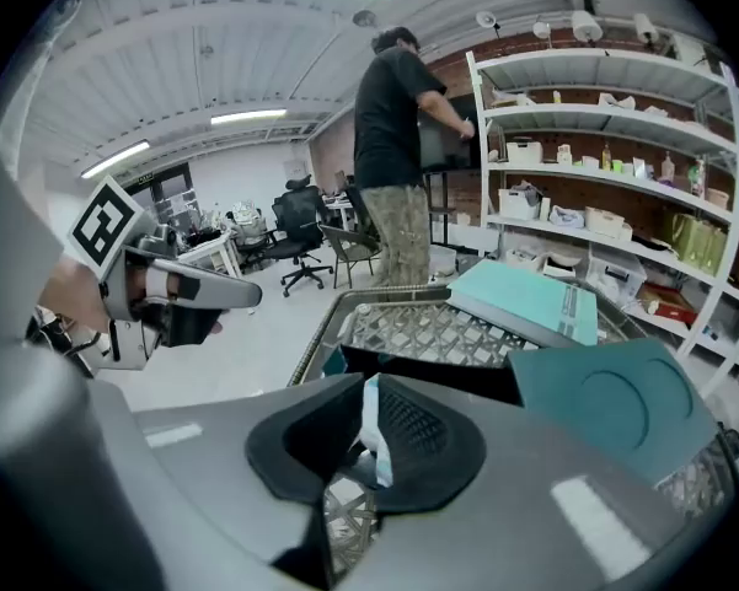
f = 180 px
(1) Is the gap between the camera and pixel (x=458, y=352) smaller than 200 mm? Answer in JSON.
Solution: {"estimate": false}
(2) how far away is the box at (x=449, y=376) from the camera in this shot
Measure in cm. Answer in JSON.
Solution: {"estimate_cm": 18.5}
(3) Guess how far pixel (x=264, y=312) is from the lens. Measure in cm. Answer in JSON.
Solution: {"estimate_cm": 172.7}
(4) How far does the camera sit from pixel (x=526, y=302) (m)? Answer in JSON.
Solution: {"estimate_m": 0.251}
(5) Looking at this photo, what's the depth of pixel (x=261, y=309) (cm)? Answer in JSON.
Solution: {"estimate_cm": 179.4}
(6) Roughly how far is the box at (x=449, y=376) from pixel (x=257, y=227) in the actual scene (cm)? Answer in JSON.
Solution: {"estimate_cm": 363.1}
